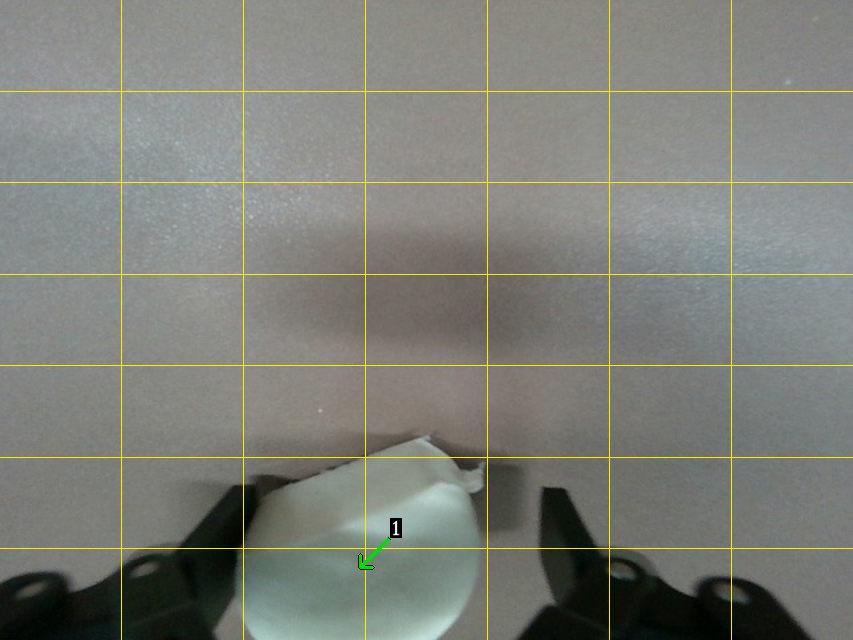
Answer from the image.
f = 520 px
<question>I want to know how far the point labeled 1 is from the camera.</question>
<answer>It's 123 millimeters away.</answer>
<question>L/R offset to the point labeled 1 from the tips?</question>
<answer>It's 6 millimeters left.</answer>
